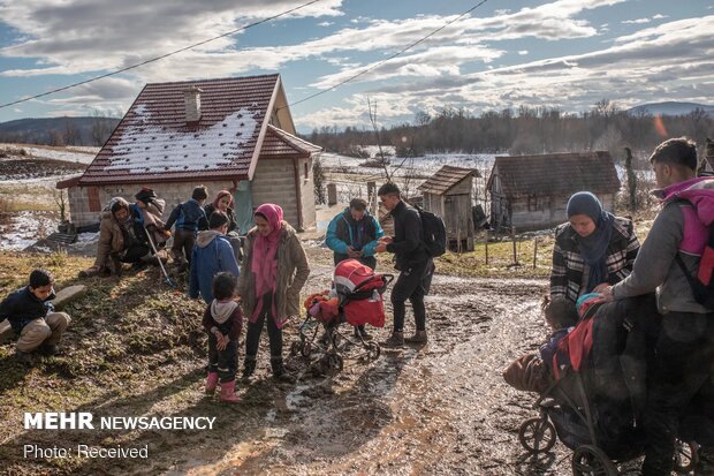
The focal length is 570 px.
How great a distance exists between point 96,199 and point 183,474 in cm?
1848

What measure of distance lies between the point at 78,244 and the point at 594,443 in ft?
62.1

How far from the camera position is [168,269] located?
842 centimetres

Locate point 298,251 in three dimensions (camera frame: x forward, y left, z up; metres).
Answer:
(6.35, 0.65, -0.15)

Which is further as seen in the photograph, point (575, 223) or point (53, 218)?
point (53, 218)

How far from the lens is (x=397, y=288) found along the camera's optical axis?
7547 mm

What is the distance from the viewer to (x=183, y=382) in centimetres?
620

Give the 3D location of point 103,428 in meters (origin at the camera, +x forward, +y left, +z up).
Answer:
(4.99, 2.22, -1.66)

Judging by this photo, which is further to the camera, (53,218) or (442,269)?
(53,218)

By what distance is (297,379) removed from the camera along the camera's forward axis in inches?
255

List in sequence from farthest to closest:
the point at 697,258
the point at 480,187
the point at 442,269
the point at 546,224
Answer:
the point at 480,187, the point at 546,224, the point at 442,269, the point at 697,258

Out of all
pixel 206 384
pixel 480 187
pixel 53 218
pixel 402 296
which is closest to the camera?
pixel 206 384

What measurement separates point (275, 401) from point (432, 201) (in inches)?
908

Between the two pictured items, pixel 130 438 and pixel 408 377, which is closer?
pixel 130 438

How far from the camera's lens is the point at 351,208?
761cm

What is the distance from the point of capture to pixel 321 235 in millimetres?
20891

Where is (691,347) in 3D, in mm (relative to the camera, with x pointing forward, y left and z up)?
(3402, -1992, -652)

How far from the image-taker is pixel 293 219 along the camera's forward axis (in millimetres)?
21453

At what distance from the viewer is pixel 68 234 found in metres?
20.8

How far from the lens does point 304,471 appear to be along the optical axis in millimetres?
4523

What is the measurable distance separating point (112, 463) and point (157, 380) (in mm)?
1712

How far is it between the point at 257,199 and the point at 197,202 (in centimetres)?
1300

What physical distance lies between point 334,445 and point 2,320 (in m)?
3.54
